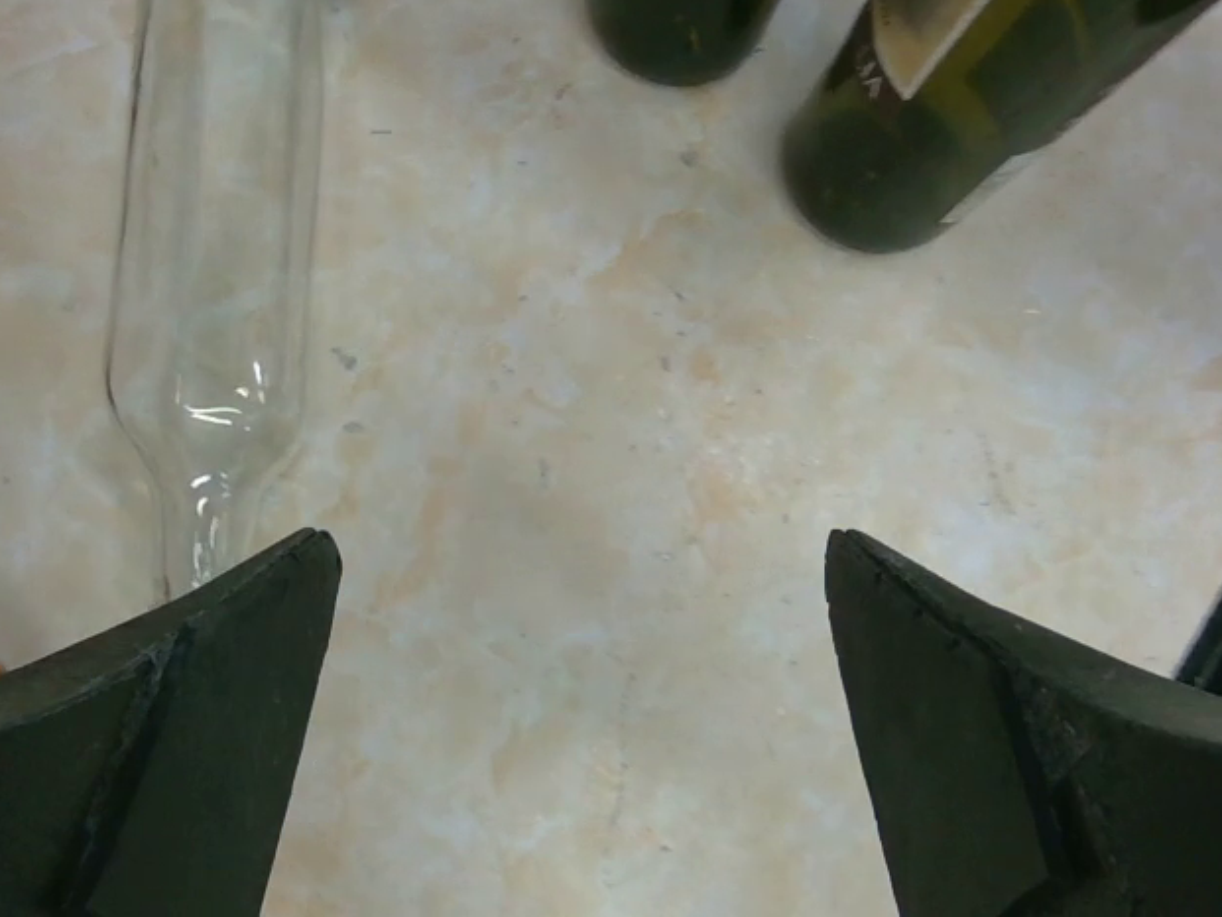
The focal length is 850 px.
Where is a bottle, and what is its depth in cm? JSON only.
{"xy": [677, 20], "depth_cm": 30.1}
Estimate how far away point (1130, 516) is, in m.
0.32
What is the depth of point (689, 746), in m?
0.29
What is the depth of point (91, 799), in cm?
7.5
